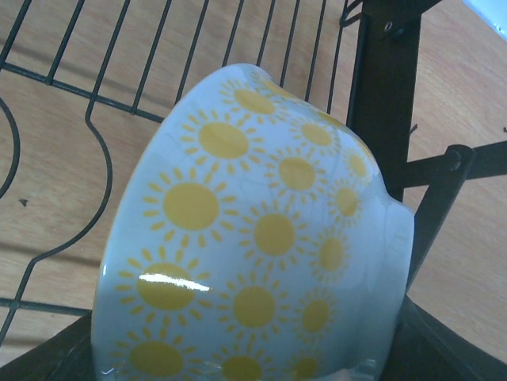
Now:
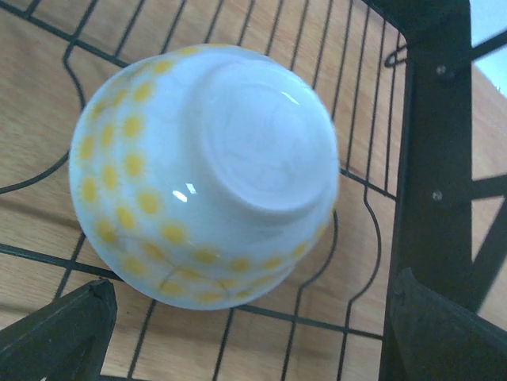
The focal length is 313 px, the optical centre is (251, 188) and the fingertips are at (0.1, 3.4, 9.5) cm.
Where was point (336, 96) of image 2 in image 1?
[287, 58]
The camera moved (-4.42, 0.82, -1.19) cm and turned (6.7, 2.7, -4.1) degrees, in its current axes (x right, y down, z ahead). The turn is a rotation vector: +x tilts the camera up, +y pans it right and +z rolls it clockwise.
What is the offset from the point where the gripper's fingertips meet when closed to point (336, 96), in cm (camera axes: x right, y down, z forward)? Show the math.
Same point in image 1: (287, 58)
Lens distortion: small
Without the rotation = (287, 58) rotated by (-6.7, -2.7, 4.1) degrees = (279, 102)
Disparity in x = 279 − 336 = -57 px
Pixels from centre = 279 − 251 = 28 px
Depth = (focal length × move right − pixels from centre × move ahead) / disparity = (313 × (-4.42) − 28 × (-1.19)) / (-57) = (-1383.46 − (-33.32)) / (-57) = -1350.14 / (-57) = 23.7 cm
Right of the camera = (x − centre x) × depth / focal length = (336 − 251) × 23.7 / 313 = 6.4 cm
Down from the camera = (y − centre y) × depth / focal length = (96 − 188) × 23.7 / 313 = -7.0 cm
From the fingertips = (right, down, depth) − fingertips = (6.4, -7.0, 23.7) − (0.1, 3.4, 9.5) = (6.3, -10.4, 14.2) cm
Between the fingers? no
